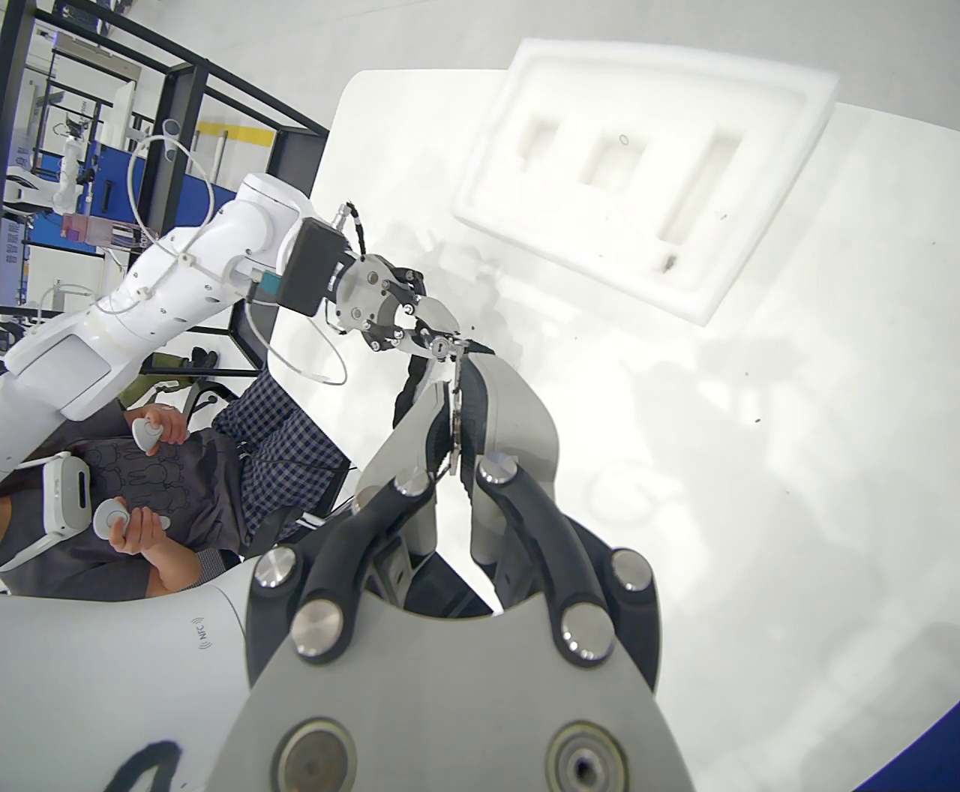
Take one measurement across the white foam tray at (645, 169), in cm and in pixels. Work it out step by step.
True span ≈ 20.5 cm
Edge pixels: (589, 275), (687, 49)
Span in pixels = √((687 - 589)² + (275 - 49)²) = 246 px
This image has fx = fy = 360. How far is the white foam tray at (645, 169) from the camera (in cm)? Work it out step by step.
Distance from the camera = focal length · true span / span in pixels = 360 · 20.5 / 246 = 30.0 cm
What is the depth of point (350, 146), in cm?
61.3
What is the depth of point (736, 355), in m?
0.29
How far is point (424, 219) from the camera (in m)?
0.51
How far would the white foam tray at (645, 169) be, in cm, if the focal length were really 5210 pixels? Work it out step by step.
Distance from the camera = focal length · true span / span in pixels = 5210 · 20.5 / 246 = 434.2 cm
